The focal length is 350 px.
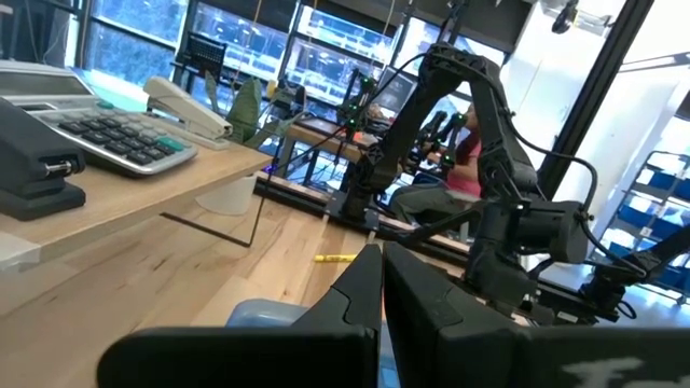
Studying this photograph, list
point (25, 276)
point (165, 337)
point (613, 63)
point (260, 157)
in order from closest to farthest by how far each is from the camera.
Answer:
point (165, 337) → point (25, 276) → point (260, 157) → point (613, 63)

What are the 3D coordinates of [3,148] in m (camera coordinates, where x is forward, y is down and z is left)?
(0.176, -0.025, 0.175)

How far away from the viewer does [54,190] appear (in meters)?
0.19

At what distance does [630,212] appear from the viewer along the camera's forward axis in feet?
11.32

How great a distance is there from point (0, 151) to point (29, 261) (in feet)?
0.20

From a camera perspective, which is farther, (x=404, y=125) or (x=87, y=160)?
(x=404, y=125)

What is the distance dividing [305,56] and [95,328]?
143.74 inches

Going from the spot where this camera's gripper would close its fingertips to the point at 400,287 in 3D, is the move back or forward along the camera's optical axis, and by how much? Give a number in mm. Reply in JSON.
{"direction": "back", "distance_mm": 29}

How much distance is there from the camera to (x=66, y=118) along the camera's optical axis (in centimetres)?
27.5

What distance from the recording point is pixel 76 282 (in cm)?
35.1

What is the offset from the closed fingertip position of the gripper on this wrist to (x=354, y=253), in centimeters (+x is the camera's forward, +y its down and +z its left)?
(55.3, 8.8, -0.1)

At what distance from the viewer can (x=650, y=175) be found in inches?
132.81

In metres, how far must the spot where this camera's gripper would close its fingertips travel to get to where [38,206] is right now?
0.19

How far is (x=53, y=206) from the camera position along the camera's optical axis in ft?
0.63

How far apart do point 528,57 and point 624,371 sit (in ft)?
14.28

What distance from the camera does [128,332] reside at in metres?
0.32

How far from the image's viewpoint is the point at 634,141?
342.3 cm

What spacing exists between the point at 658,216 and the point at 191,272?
4.32 m

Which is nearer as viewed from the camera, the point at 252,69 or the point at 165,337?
the point at 165,337

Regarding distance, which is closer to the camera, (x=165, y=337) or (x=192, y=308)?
(x=165, y=337)

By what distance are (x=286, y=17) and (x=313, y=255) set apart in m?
3.53

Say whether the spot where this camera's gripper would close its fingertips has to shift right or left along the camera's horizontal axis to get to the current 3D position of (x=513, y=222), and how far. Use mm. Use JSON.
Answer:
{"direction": "right", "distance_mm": 208}

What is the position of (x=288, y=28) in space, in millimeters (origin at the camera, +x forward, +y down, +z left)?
(3531, -1715, 609)

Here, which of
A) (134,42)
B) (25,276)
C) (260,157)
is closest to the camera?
(25,276)

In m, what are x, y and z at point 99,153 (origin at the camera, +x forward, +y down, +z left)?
(0.259, -0.033, 0.186)

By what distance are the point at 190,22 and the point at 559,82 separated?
3842 millimetres

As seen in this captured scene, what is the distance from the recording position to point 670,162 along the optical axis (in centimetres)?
329.9
